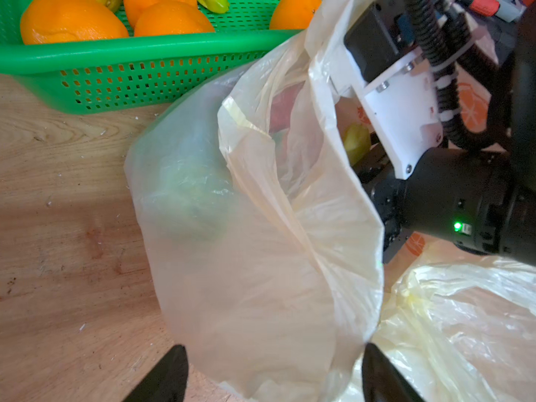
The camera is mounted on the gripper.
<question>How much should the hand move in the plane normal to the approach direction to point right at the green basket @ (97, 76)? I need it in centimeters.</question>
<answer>Left: 12.7cm; up: 9.0cm</answer>
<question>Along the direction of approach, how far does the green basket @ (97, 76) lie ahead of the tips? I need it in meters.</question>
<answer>Roughly 0.147m</answer>
